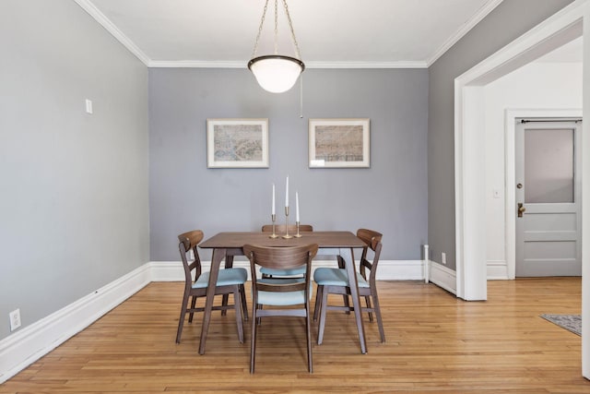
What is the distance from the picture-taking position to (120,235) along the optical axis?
3182 mm

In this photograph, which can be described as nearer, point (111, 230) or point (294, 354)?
point (294, 354)

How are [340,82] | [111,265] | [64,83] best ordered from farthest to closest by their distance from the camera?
1. [340,82]
2. [111,265]
3. [64,83]

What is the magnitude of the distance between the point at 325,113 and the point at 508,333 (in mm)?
2846

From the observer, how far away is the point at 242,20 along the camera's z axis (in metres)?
2.93

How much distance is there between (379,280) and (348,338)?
65.9 inches

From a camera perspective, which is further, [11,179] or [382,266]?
[382,266]

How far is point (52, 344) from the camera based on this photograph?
87.3 inches

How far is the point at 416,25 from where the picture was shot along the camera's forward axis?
3.05 metres

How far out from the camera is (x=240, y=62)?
12.5 ft

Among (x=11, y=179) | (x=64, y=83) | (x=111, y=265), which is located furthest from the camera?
(x=111, y=265)

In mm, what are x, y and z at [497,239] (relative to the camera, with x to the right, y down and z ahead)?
(2549, 534, 3953)

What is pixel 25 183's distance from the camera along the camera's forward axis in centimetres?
203

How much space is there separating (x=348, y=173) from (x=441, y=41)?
5.72 feet

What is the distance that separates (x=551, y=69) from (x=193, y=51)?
4.33 metres

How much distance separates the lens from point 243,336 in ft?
7.61

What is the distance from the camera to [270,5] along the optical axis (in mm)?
2701

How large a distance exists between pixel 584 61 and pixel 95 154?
11.8 feet

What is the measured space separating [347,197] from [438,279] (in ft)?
4.64

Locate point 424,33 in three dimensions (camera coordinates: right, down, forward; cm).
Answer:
(132, -167, 321)

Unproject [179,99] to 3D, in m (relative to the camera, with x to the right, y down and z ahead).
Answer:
(-1.42, -1.20, 3.84)

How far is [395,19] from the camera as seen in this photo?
2943mm
